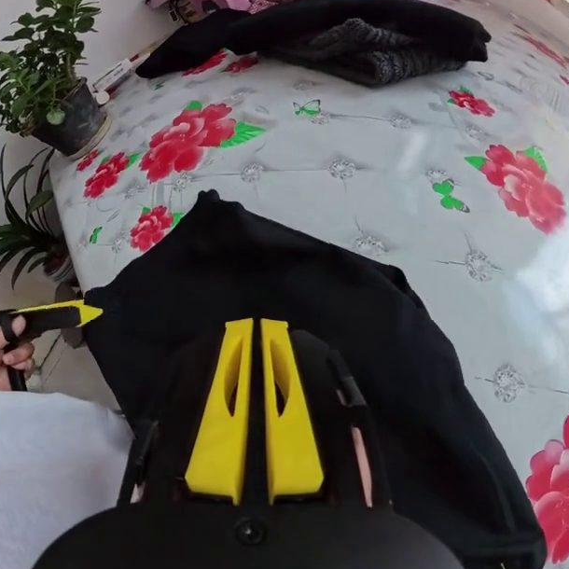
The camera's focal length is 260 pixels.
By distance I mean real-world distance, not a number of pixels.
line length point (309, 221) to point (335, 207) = 3.9 centimetres.
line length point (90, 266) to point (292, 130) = 44.0 centimetres.
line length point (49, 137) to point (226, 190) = 66.6 centimetres.
